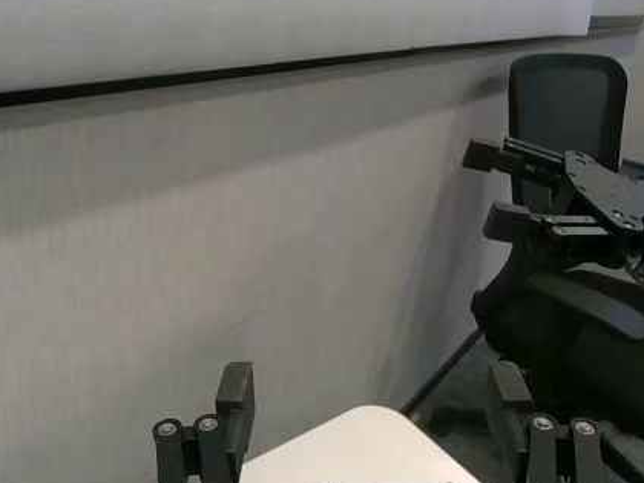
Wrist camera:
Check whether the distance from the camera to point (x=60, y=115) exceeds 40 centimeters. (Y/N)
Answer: Y
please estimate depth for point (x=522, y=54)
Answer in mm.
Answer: 1302 millimeters
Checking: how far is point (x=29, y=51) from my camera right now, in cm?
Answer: 44.7 centimeters
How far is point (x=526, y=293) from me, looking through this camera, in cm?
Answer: 119.7 centimeters
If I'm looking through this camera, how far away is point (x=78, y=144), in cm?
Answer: 53.0 centimeters
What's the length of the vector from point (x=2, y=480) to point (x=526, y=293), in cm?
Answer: 94.2 centimeters
